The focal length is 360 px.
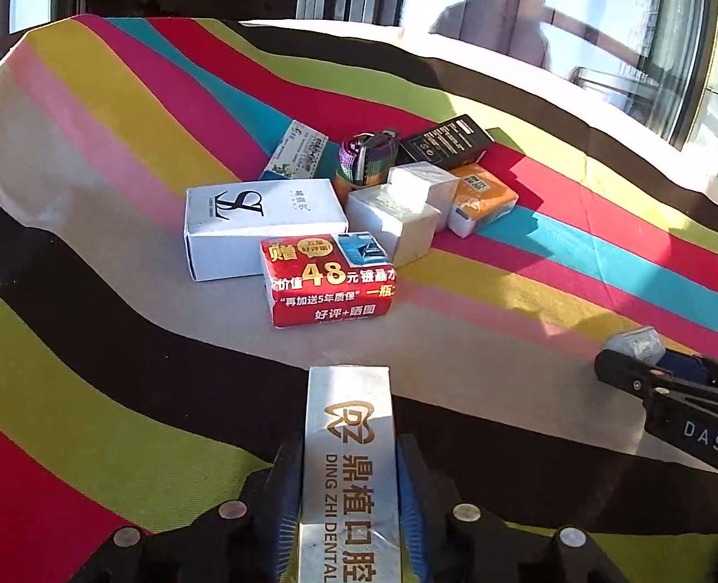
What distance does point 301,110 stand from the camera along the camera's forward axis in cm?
31.5

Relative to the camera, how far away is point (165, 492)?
97 millimetres

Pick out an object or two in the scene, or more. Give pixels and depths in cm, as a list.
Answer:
- striped tablecloth (61, 354): 11.1 cm
- rainbow strap roll (365, 159): 21.6 cm
- red pack (330, 278): 15.5 cm
- long silver dental box (351, 413): 11.6 cm
- white box (260, 220): 17.2 cm
- black box (447, 141): 27.5 cm

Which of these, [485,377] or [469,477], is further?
[485,377]

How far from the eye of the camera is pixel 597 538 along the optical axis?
0.325ft

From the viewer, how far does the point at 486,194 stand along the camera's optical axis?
0.263 metres

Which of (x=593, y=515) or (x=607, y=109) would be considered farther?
(x=607, y=109)

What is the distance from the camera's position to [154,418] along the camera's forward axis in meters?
0.119

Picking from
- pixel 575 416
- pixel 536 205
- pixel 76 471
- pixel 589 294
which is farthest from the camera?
pixel 536 205

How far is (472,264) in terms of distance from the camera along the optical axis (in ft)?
0.774

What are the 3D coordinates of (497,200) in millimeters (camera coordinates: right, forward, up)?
(108, 264, 75)

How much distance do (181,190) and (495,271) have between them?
0.212 metres

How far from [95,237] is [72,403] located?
0.086m

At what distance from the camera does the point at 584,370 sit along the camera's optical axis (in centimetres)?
17.4

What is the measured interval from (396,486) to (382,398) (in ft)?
0.105

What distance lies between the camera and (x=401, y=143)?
269mm

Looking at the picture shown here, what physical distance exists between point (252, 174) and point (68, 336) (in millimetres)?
173

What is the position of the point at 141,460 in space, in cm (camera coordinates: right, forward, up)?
(-8.0, 10.4, -5.9)
